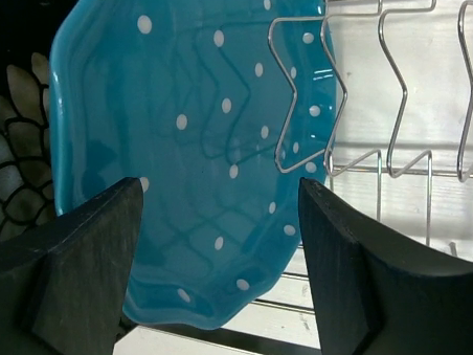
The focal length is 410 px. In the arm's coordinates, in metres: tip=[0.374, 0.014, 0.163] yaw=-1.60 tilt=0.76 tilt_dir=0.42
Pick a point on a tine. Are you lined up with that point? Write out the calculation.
Tine: at (344, 89)
Where the gripper would land if lowered straight down: (295, 131)
Error right in the image ≈ 0.023 m
Error up in the image ≈ 0.023 m
Image right, in the arm's axes = (cos(yaw), sin(yaw)) = (cos(-1.60), sin(-1.60)) = (-0.029, -1.000)
Image up, in the arm's axes = (-sin(yaw), cos(yaw)) = (1.000, -0.029)
Move = error right × image right + error up × image up = 0.023 × (-0.029, -1.000) + 0.023 × (1.000, -0.029) = (0.022, -0.024) m
New position = tip + move = (0.374, 0.014) + (0.022, -0.024) = (0.396, -0.010) m
Distance to move = √(0.022² + (-0.024)²) = 0.033 m
Lined up (within 0.02 m)? 0.033 ≥ 0.02, so no
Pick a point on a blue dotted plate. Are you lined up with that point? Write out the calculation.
Blue dotted plate: at (171, 78)
Where the gripper would land if lowered straight down: (295, 131)
Error right in the image ≈ -0.027 m
Error up in the image ≈ 0.037 m
Image right, in the arm's axes = (cos(yaw), sin(yaw)) = (cos(-1.60), sin(-1.60)) = (-0.029, -1.000)
Image up, in the arm's axes = (-sin(yaw), cos(yaw)) = (1.000, -0.029)
Move = error right × image right + error up × image up = -0.027 × (-0.029, -1.000) + 0.037 × (1.000, -0.029) = (0.038, 0.026) m
New position = tip + move = (0.374, 0.014) + (0.038, 0.026) = (0.412, 0.040) m
Distance to move = √(0.038² + 0.026²) = 0.046 m
Lined up (within 0.02 m)? 0.046 ≥ 0.02, so no
